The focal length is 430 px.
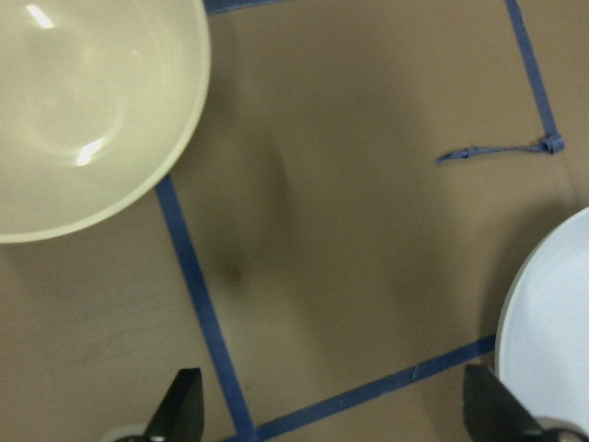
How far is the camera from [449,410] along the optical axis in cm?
28.8

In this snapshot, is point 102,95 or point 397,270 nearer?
point 102,95

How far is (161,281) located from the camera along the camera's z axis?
259mm

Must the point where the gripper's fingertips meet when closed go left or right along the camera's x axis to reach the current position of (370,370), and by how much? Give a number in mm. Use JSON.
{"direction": "right", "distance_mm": 35}

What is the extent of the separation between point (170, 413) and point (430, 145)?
232mm

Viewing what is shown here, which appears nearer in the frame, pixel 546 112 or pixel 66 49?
pixel 66 49

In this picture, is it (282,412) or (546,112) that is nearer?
(282,412)

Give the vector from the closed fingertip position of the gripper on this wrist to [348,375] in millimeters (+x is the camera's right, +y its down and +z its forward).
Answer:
(21, 41, 116)

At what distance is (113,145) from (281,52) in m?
0.116

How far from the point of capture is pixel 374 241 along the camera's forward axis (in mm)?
278

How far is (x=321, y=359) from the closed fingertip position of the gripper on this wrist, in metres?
0.117

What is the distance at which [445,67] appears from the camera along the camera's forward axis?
0.936ft

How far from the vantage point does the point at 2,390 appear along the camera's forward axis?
0.247 meters

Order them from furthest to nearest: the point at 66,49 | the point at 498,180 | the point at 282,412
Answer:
the point at 498,180 → the point at 282,412 → the point at 66,49

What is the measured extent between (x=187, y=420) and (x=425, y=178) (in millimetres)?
215

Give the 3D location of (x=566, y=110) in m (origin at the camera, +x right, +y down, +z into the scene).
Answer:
(0.189, -0.079, 0.298)

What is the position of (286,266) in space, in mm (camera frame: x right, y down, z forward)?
(-6, 28, 270)

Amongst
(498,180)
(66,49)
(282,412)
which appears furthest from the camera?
(498,180)

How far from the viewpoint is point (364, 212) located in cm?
27.7

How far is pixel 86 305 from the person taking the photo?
25.3 centimetres

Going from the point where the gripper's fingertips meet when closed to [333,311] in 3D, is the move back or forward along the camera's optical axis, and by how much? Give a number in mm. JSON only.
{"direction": "forward", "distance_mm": 114}

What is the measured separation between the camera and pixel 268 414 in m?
0.267

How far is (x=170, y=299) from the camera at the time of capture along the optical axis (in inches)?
10.24

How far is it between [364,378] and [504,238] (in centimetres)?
13.4

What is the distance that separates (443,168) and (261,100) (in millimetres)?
127

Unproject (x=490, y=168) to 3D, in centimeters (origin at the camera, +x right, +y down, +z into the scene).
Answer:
(13.2, -3.7, 29.0)

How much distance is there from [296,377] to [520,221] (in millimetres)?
184
